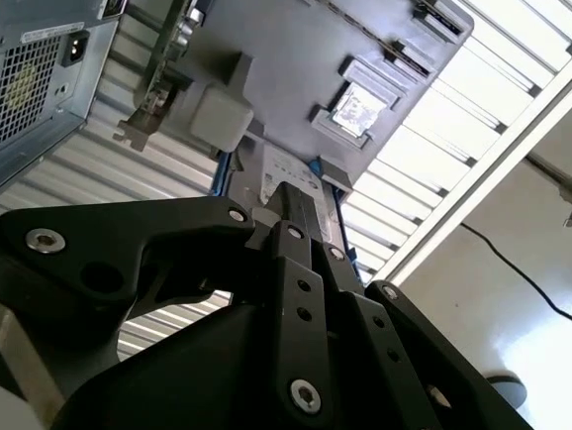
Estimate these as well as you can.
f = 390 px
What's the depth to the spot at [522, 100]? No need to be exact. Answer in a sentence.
Seen from the camera, the spot at [522, 100] lies at a depth of 0.36 m.

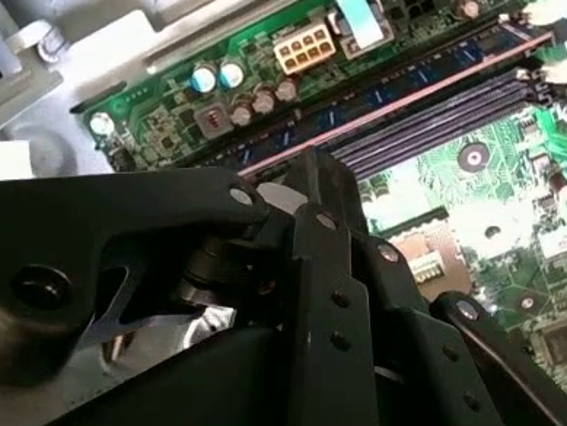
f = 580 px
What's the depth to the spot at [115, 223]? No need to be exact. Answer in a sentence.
Seen from the camera, the spot at [115, 223] lies at a depth of 0.09 m.

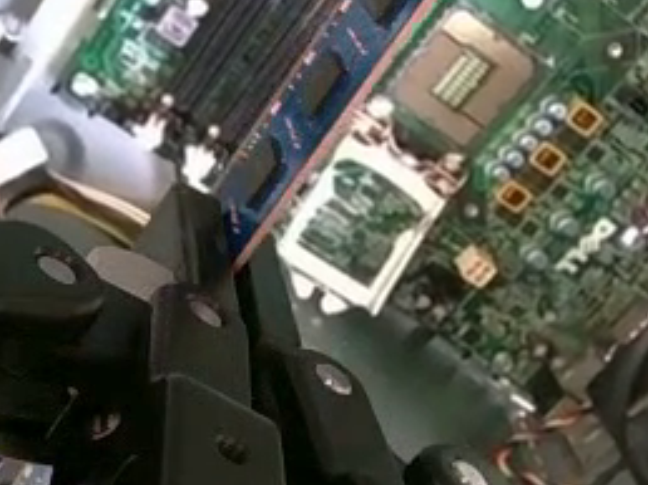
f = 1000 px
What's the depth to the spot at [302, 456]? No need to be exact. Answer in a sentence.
Seen from the camera, the spot at [302, 456] lies at a depth of 0.11 m.

